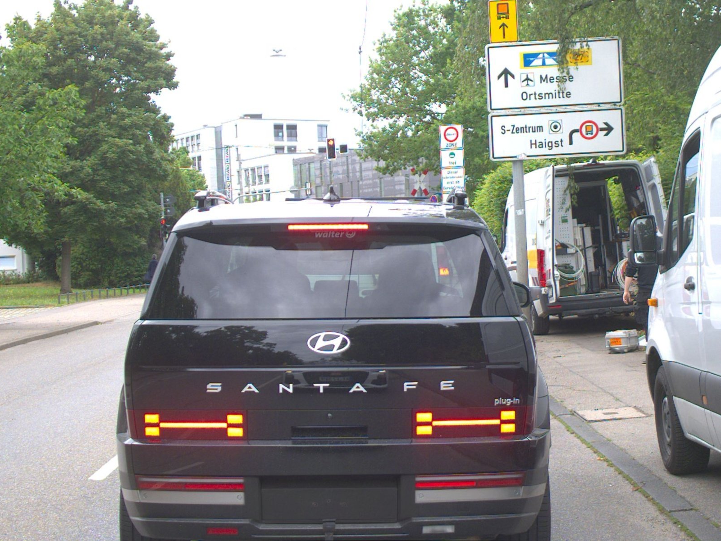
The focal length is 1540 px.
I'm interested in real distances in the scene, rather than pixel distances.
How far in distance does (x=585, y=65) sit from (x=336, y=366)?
17.4 m

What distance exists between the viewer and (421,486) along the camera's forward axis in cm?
597

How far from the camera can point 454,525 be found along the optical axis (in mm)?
6006

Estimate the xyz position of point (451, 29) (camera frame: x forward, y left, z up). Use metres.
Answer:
(63.03, -3.74, 9.77)

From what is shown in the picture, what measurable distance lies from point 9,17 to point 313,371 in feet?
99.7

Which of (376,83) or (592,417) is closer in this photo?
(592,417)

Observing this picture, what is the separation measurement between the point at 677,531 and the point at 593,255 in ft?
50.3

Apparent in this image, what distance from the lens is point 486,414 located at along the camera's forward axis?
6042 mm

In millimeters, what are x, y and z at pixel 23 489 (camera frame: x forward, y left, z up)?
(9820, 2133, -1377)

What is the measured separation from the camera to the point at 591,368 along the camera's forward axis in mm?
18047

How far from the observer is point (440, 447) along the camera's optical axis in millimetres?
6064

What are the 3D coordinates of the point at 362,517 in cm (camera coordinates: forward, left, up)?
(609, -1, -97)

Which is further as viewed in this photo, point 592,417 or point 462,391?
point 592,417

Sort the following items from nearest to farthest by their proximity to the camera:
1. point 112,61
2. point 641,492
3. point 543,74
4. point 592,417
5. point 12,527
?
point 12,527 < point 641,492 < point 592,417 < point 543,74 < point 112,61

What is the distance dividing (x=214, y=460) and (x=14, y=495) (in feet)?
13.0

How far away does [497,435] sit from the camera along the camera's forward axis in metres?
6.09

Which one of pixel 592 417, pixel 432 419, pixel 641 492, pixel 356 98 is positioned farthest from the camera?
pixel 356 98

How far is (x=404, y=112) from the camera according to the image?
6199cm

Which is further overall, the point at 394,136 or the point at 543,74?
the point at 394,136

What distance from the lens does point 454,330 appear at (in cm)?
601

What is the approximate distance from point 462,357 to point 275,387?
0.74 m

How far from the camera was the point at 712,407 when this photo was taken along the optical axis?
27.6 feet

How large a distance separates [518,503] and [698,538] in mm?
2259
